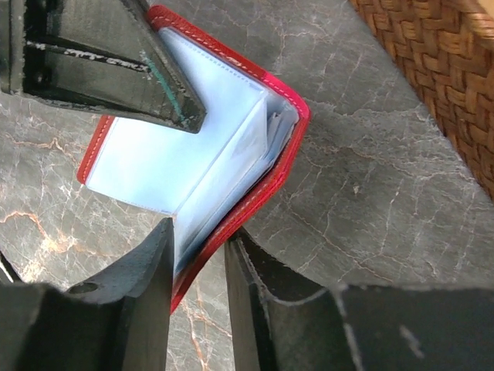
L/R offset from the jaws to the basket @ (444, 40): Right: 0.094 m
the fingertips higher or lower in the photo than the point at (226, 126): Lower
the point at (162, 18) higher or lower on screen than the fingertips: Higher
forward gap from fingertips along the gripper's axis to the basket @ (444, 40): 0.042 m
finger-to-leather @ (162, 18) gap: 0.090 m
